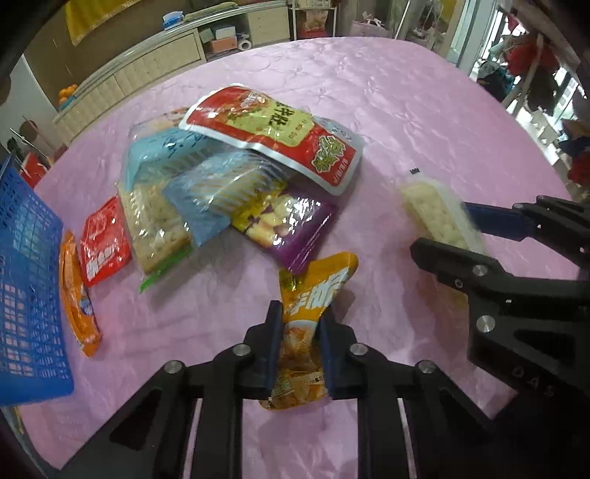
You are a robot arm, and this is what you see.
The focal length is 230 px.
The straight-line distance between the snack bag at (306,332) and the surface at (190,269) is 8.5 cm.
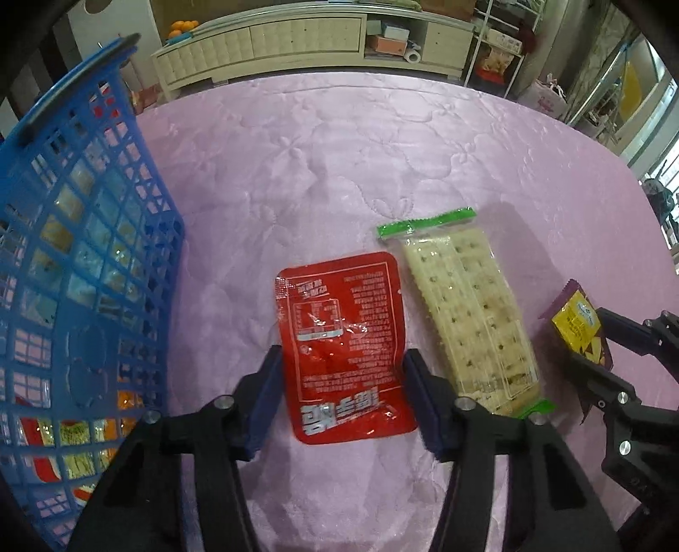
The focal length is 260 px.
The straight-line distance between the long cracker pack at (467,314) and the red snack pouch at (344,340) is 6.0 cm.
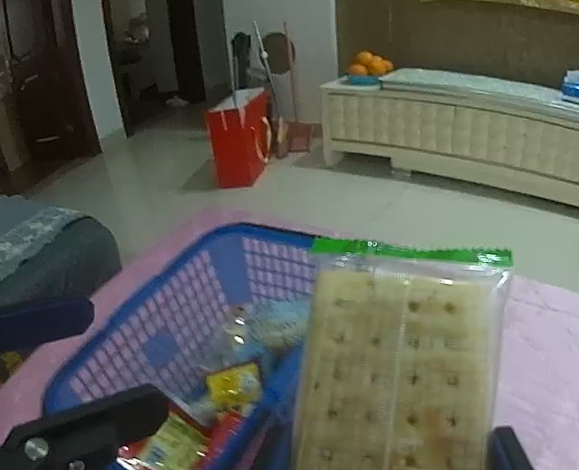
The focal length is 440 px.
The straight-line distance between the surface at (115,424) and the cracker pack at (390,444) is 7.7 cm.
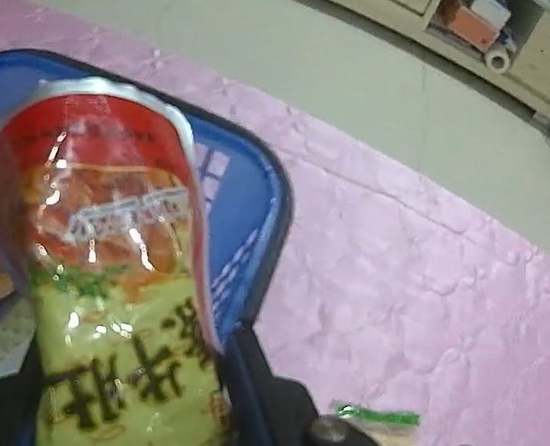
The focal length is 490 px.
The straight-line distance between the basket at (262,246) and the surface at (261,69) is 105.5 cm.
